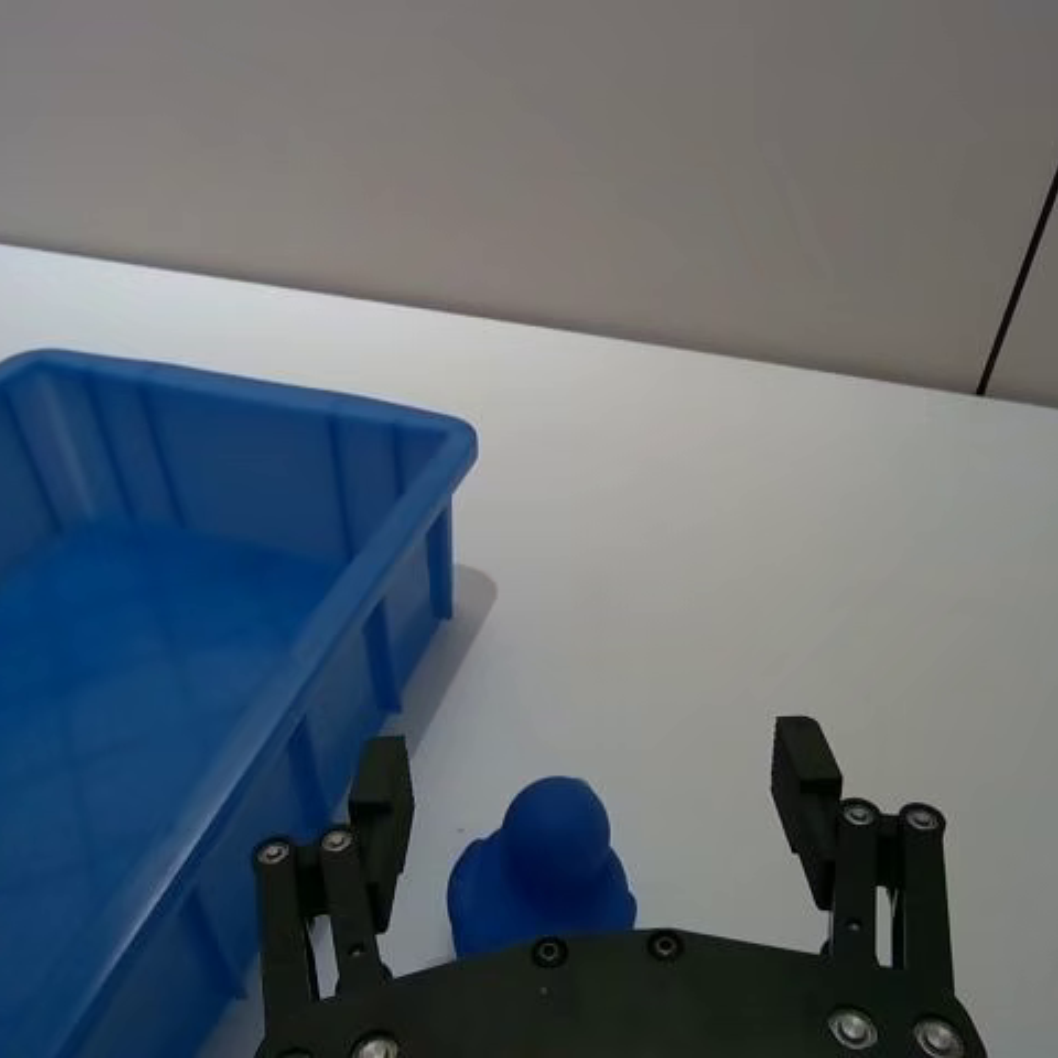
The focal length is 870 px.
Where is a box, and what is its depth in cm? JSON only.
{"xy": [243, 400], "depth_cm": 30.0}
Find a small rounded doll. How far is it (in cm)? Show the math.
Location: (543, 847)
Opposite edges: (451, 876), (614, 848)
Size in pixels = √((614 - 451)² + (876 - 848)²) = 165 px
Physical size ≈ 4.2 cm
Distance = focal length × physical size / size in pixels = 870 × 4.2 / 165 = 22.1 cm
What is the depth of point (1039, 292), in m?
0.450
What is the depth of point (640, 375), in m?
0.478
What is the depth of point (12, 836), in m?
0.242
